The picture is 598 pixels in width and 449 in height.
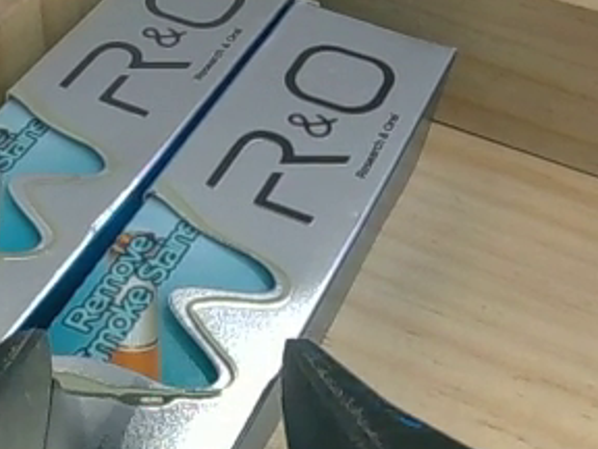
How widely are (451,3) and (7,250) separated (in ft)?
0.454

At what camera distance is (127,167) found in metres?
0.184

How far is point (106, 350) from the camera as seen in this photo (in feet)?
0.502

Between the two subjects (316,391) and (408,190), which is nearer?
(316,391)

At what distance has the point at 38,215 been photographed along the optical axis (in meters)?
0.173

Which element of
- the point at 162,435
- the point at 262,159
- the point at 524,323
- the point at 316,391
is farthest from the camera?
the point at 524,323

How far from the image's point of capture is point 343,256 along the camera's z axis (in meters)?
0.176

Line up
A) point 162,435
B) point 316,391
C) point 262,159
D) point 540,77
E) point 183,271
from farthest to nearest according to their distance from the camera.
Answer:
point 540,77 → point 262,159 → point 183,271 → point 162,435 → point 316,391

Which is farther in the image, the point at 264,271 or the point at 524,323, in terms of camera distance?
the point at 524,323

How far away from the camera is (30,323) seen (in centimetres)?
15.7

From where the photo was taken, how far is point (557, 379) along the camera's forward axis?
0.679ft

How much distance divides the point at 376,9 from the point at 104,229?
11.3 centimetres

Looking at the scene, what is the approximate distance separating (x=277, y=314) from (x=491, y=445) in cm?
6.6

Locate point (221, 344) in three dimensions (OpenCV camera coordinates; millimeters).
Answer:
(-15, 23, 157)

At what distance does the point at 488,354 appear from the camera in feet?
0.687

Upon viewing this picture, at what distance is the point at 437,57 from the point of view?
0.221 meters

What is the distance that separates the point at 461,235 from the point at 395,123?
0.153 feet

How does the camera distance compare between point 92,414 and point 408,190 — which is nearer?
point 92,414

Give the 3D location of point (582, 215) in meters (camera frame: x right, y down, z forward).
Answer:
(0.078, -0.002, 0.243)

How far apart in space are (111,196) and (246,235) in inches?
1.24

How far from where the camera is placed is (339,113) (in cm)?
20.3

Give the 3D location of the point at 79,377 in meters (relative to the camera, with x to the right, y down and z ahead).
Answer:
(-0.041, 0.029, 0.148)
